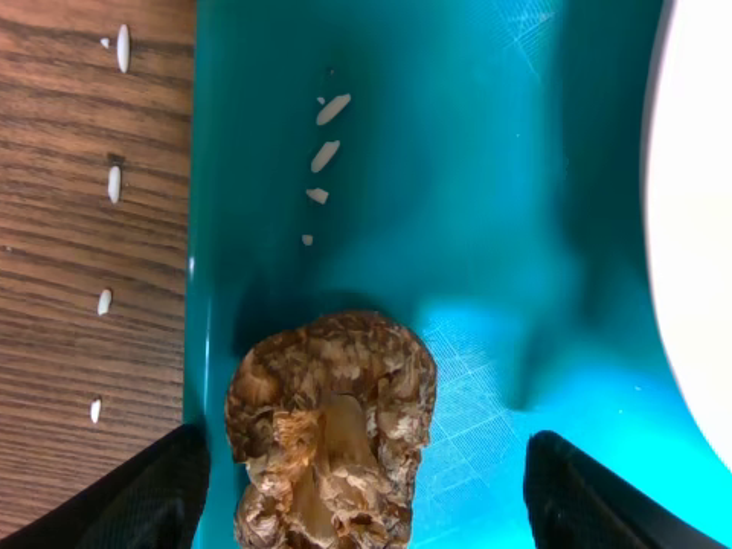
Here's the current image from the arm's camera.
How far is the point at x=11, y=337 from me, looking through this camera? Approx. 0.110 m
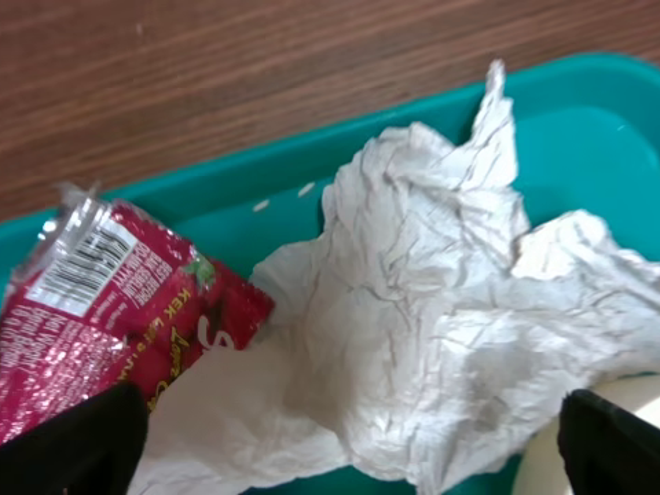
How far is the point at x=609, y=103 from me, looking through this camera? Approx. 0.162 m
